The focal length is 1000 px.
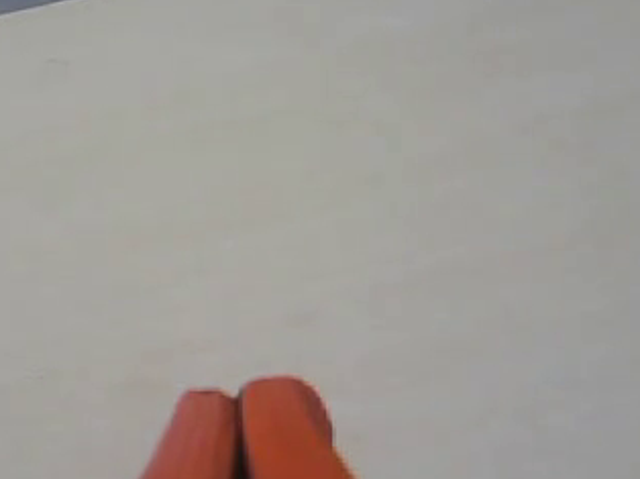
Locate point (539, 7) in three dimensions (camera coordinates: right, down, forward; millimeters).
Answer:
(119, -127, 556)

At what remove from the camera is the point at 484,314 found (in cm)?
37.3

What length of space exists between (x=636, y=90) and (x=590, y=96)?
2.1 cm

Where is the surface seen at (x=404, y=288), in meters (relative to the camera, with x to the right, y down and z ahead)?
(0.032, 0.019, 0.389)

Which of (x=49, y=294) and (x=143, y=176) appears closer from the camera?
(x=49, y=294)

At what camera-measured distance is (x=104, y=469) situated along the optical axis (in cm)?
33.3

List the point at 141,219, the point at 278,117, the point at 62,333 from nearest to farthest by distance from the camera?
the point at 62,333
the point at 141,219
the point at 278,117

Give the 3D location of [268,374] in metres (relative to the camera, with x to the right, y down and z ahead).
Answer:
(-0.019, 0.048, 0.361)

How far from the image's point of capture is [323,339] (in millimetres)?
372

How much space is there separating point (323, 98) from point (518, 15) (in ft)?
0.416

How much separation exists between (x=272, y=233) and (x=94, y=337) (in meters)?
0.087

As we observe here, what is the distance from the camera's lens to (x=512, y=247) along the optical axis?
40.1 centimetres

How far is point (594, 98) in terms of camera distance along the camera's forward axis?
0.480 metres

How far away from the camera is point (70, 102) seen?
20.86 inches

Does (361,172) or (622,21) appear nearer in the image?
(361,172)

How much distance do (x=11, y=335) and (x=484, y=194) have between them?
0.202 meters

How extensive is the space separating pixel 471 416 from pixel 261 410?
23.6 cm

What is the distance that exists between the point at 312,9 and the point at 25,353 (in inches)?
11.58

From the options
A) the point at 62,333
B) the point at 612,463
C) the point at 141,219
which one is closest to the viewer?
the point at 612,463

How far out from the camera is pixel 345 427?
0.339 metres

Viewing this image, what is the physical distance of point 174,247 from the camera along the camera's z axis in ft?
1.385

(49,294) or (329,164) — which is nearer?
(49,294)

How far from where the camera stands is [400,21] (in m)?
0.561
